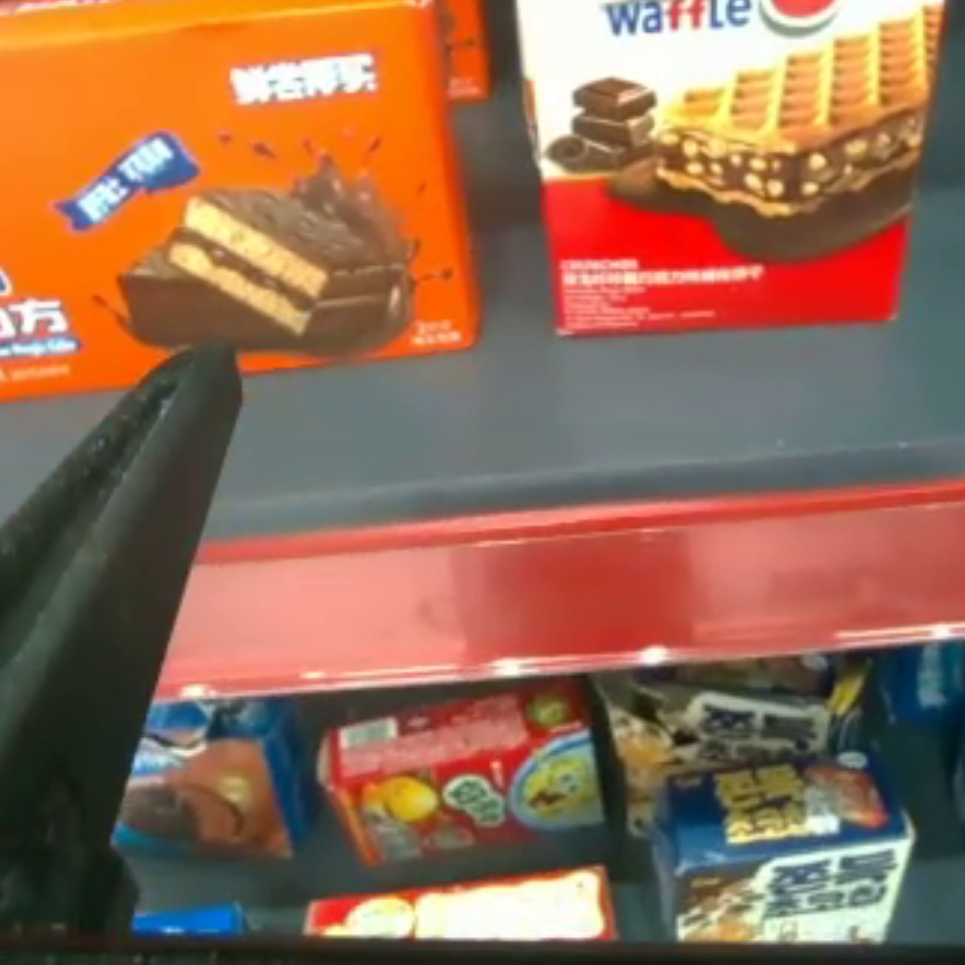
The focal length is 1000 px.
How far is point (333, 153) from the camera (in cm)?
24.8
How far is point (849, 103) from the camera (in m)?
0.246
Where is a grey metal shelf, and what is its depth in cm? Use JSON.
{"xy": [841, 380], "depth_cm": 26.8}
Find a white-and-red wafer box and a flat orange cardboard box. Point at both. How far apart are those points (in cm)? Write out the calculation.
White-and-red wafer box: pixel (736, 97), depth: about 24.5 cm
Flat orange cardboard box: pixel (97, 189), depth: about 25.4 cm
Gap in the image plane: about 16.2 cm
Depth gap = 25.4 - 24.5 = 0.9 cm
Total distance = sqrt(gap in the image plane^2 + depth gap^2) = sqrt(16.2^2 + 0.9^2) = 16.2 cm
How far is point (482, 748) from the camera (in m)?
0.549
